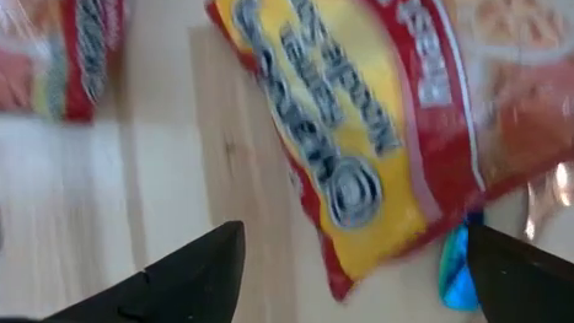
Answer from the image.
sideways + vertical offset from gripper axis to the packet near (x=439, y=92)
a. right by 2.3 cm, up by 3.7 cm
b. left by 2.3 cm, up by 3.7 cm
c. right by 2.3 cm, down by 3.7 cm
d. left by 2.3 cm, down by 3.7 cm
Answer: a.
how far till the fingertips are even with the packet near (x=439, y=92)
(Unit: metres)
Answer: 0.020 m
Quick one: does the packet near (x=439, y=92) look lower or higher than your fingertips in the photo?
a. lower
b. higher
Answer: b.
